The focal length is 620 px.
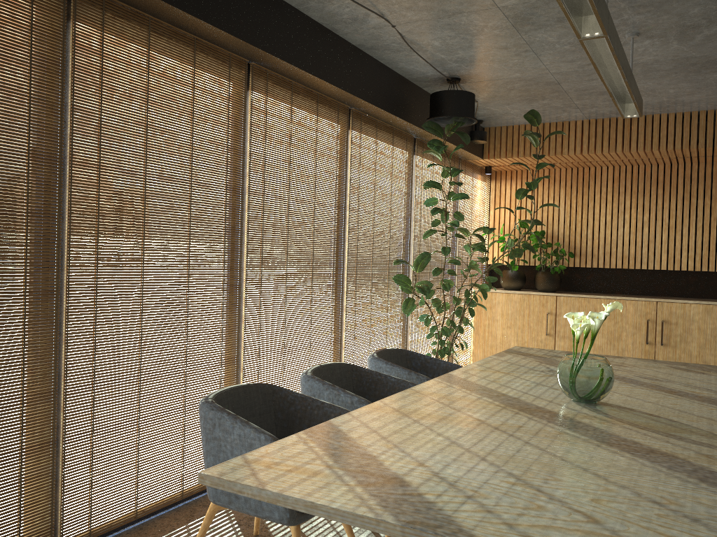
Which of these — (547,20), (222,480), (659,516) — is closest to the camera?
(659,516)

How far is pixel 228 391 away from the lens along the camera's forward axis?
3305 mm

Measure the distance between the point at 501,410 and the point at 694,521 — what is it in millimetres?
1317

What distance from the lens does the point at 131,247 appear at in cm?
365

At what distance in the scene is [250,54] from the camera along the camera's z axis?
436 centimetres

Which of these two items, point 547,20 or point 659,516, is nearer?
point 659,516

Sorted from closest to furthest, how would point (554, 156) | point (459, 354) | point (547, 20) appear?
point (547, 20) < point (554, 156) < point (459, 354)

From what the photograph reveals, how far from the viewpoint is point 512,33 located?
16.3 ft

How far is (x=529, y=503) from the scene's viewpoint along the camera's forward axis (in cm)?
189

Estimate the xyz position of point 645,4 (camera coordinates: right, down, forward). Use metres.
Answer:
(2.00, -1.84, 4.32)

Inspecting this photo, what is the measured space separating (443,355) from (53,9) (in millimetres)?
5245

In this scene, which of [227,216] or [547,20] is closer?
[227,216]

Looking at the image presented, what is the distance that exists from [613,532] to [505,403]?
5.00ft

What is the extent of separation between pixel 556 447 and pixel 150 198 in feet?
8.77

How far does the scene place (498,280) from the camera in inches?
381

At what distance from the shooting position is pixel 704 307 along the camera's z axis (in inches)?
299

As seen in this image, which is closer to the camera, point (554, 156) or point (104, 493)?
point (104, 493)

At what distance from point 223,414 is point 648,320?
647 cm

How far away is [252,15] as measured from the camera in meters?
4.15

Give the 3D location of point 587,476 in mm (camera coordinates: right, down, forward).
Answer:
(794, 722, 2151)

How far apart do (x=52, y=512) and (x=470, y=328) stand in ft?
21.6

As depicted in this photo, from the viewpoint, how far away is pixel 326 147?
215 inches

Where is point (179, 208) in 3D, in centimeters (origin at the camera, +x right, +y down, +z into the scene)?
(-114, -39, 397)
